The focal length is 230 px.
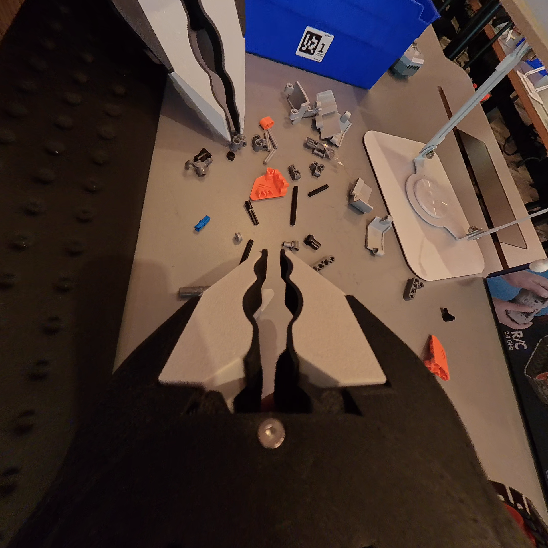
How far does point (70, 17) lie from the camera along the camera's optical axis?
178 mm

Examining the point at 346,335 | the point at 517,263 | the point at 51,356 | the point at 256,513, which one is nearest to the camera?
the point at 256,513

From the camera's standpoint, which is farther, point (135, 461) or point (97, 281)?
point (97, 281)

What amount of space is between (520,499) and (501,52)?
2.397 metres

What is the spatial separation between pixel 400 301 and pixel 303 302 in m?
0.207

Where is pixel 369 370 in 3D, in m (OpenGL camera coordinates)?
(0.028, -0.028, -0.067)

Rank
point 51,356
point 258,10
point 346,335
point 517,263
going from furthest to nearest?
1. point 517,263
2. point 258,10
3. point 51,356
4. point 346,335

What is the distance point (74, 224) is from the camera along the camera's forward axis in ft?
0.448

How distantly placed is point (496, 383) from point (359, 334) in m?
0.322

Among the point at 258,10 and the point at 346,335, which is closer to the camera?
the point at 346,335

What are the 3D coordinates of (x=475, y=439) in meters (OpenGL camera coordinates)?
(0.204, -0.167, -0.232)

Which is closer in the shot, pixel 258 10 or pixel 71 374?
pixel 71 374

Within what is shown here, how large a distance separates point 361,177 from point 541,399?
32.5cm

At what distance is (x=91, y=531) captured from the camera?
0.037m

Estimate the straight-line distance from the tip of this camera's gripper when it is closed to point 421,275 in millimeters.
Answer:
215

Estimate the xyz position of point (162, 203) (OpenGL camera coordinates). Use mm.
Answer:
(-89, 56, -184)

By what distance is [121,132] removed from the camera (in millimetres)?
167

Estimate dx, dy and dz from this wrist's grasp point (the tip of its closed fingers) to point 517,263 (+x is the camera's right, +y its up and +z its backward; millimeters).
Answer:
(408, 3, -234)

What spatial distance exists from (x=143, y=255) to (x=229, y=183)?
0.329 ft

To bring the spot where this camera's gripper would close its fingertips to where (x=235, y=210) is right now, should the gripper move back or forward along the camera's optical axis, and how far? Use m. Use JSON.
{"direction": "forward", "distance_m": 0.056}

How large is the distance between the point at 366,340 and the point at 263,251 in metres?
0.085

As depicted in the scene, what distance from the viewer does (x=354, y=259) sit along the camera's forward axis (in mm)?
246

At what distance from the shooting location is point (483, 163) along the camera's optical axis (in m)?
0.465

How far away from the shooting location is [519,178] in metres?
2.174

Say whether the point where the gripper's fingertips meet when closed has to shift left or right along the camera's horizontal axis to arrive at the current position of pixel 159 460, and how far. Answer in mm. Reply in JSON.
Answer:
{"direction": "left", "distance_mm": 23}

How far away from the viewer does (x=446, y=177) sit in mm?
374

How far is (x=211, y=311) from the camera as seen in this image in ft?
0.283
